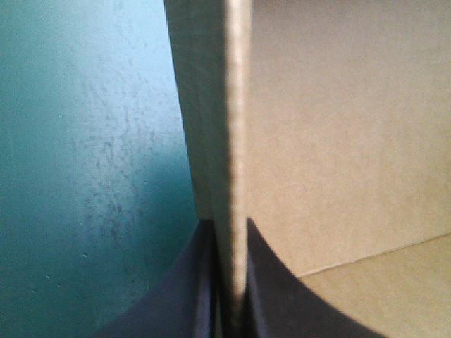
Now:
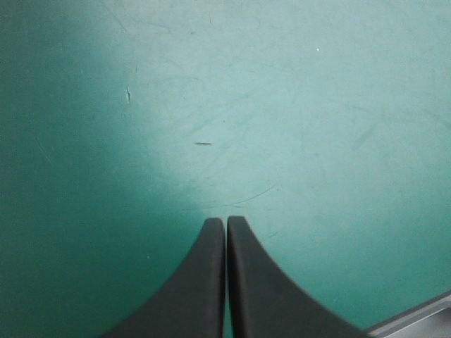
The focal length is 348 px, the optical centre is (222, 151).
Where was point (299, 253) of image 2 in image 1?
out of view
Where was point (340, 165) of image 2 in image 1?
out of view
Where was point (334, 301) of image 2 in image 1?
out of view
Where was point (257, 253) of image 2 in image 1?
on the gripper
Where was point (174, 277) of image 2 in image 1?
on the gripper
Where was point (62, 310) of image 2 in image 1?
out of view
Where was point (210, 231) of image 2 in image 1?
on the gripper
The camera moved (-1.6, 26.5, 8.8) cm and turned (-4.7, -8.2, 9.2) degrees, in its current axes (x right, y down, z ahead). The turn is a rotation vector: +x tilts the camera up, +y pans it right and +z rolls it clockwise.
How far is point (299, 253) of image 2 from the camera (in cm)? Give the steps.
In image 1: out of view, so can't triangulate
Depth: about 19.7 cm
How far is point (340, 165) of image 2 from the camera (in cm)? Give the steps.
In image 1: out of view, so can't triangulate
Depth: about 20.6 cm
